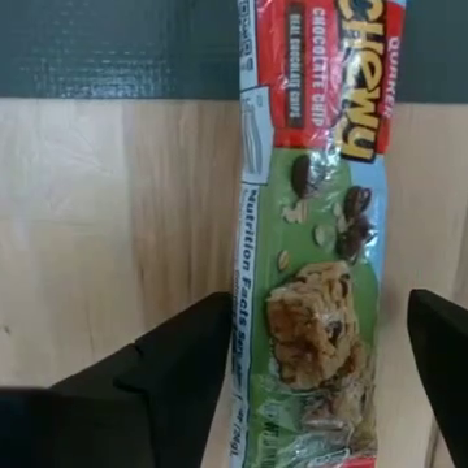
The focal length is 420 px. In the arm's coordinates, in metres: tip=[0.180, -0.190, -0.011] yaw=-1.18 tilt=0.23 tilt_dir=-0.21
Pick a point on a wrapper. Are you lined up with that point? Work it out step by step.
Wrapper: at (320, 44)
Where the gripper would land: (323, 311)
Gap right in the image ≈ -0.006 m
Gap up in the image ≈ 0.059 m
Image right, in the arm's axes = (cos(yaw), sin(yaw)) = (cos(-1.18), sin(-1.18)) = (0.381, -0.925)
Image up, in the arm's axes = (-sin(yaw), cos(yaw)) = (0.925, 0.381)
Move = gap right * image right + gap up * image up = -0.006 * (0.381, -0.925) + 0.059 * (0.925, 0.381) = (0.052, 0.028) m
Goal = tip + move = (0.180, -0.190) + (0.052, 0.028) = (0.232, -0.162) m
Length of the move = sqrt(0.052^2 + 0.028^2) = 0.059 m
Lined up (within 0.02 m)? 0.059 >= 0.02, so no
